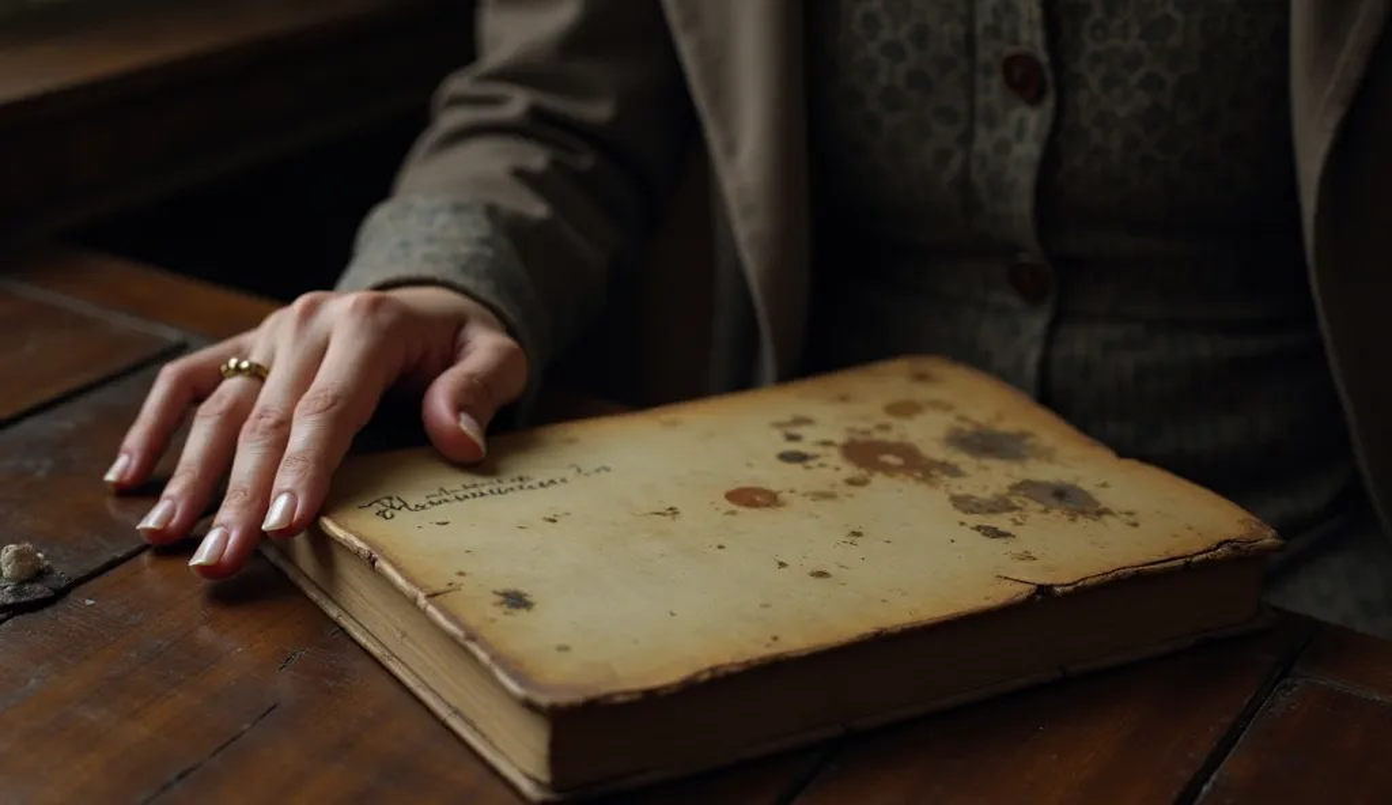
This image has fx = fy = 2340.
At its longest, the old book near x=768, y=567 measures roughly 29.0 cm.
